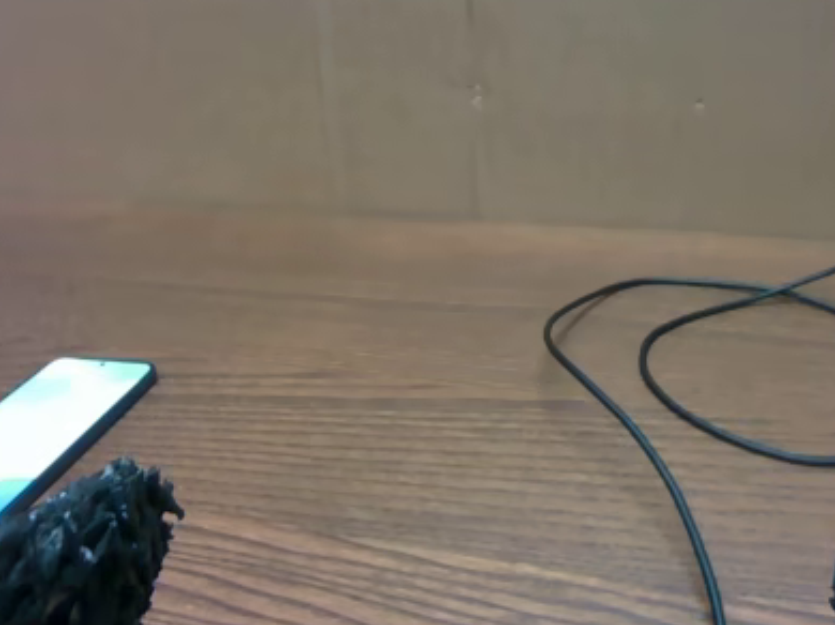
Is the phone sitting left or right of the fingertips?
left
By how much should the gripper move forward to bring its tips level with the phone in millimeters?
208
